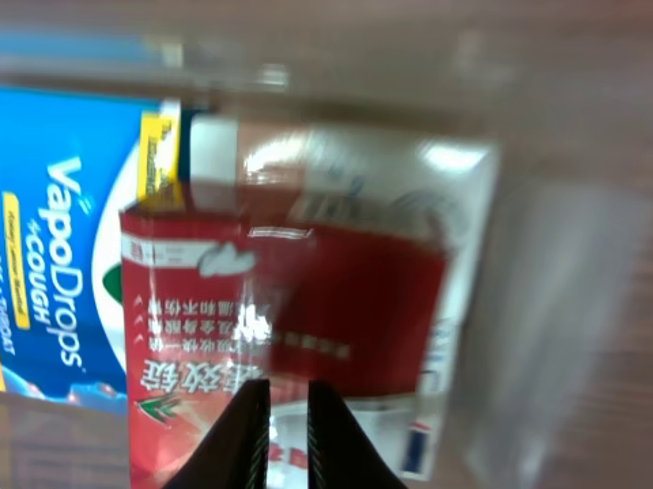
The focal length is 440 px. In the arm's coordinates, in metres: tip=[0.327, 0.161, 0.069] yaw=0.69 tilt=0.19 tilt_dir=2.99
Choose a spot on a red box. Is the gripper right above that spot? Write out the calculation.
Red box: at (282, 280)
Going straight down, the gripper lands at: (281, 394)
Offset right in the picture: about 0.000 m
Offset up in the picture: about 0.027 m
Picture right, in the arm's axes = (cos(yaw), sin(yaw)) = (cos(0.69), sin(0.69)) = (0.771, 0.637)
Picture up, in the arm's axes = (-sin(yaw), cos(yaw)) = (-0.637, 0.771)
Move = offset right * picture right + offset up * picture up = 0.000 * (0.771, 0.637) + 0.027 * (-0.637, 0.771) = (-0.017, 0.021) m
Target = tip + move = (0.327, 0.161) + (-0.017, 0.021) = (0.310, 0.182) m
Length of the move = sqrt((-0.017)^2 + 0.021^2) = 0.027 m
Lined up (within 0.02 m)? 0.027 >= 0.02, so no
